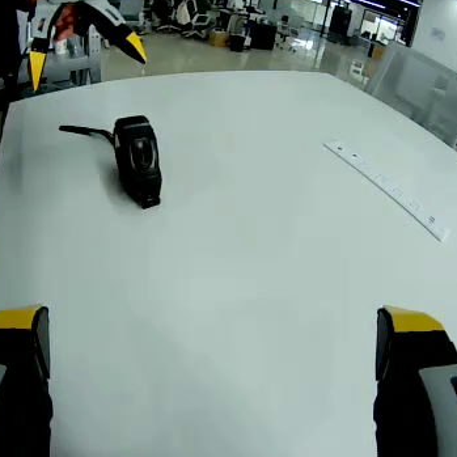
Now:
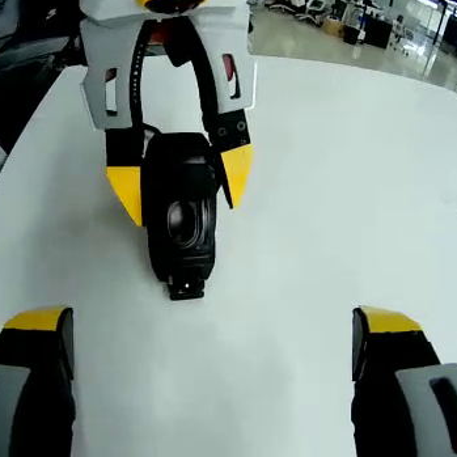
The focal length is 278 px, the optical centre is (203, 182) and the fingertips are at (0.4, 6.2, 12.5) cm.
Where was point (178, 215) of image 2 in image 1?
[141, 144]
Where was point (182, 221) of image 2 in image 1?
[144, 148]
